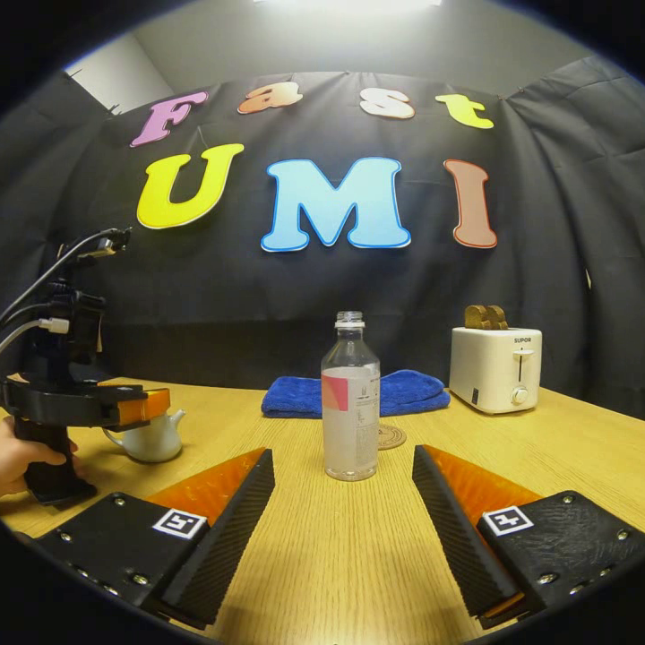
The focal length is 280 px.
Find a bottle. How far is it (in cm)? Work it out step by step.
Pixel: (349, 403)
Edge pixels: (321, 396), (379, 396)
Span in pixels = 379 - 321 = 58 px
Physical span ~ 5.4 cm
Distance = focal length * physical span / span in pixels = 280 * 5.4 / 58 = 26.1 cm
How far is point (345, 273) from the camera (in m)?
0.646
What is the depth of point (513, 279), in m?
0.679
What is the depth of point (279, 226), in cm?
63.0
